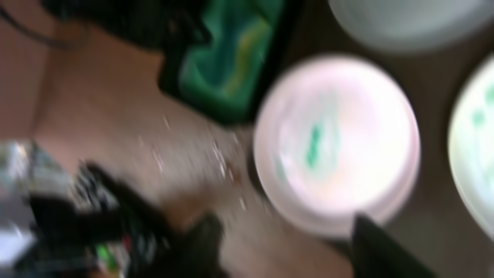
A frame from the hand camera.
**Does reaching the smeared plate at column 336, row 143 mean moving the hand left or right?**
I'm going with right.

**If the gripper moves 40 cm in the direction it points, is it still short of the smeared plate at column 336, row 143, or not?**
No.

